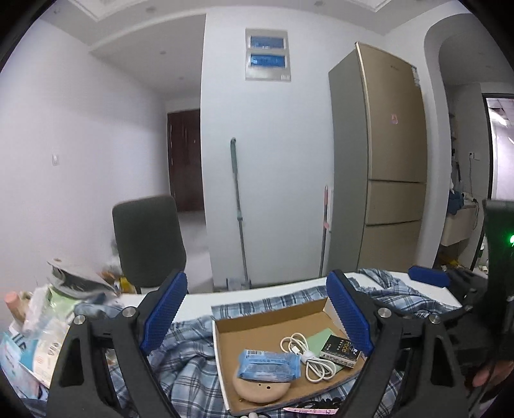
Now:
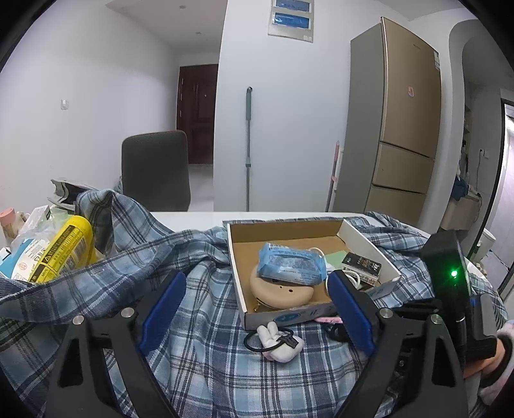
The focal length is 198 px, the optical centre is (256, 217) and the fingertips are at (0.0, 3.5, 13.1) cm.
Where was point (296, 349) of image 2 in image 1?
out of view
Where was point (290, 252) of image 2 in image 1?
[265, 359]
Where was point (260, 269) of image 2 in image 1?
[239, 375]
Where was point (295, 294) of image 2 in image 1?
[272, 390]
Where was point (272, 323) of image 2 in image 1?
[252, 413]
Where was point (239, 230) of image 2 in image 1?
[225, 324]
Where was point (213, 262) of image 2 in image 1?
[203, 357]
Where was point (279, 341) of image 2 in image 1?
out of view
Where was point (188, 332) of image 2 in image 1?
[186, 416]
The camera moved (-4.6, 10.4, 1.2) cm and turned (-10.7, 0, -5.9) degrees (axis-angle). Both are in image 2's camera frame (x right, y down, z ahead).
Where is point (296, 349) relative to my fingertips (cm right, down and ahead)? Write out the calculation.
Same point in image 1: out of view, so can't triangulate
Depth by eye ≈ 15.7 cm
Right of the camera ≈ 3.9 cm
Down from the camera ≈ 12.8 cm
Offset = (right, down, depth) - fingertips = (3.9, 12.8, 15.7) - (0.0, 3.5, 13.1) = (3.9, 9.3, 2.6) cm
Between the fingers? no
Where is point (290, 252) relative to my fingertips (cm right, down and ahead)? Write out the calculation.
Same point in image 1: (265, 359)
Lens distortion: too large to triangulate
Depth by eye ≈ 22.9 cm
Right of the camera ≈ 4.1 cm
Down from the camera ≈ 4.2 cm
Offset = (right, down, depth) - fingertips = (4.1, 4.2, 22.9) - (0.0, 3.5, 13.1) = (4.1, 0.7, 9.8) cm
Between the fingers? no
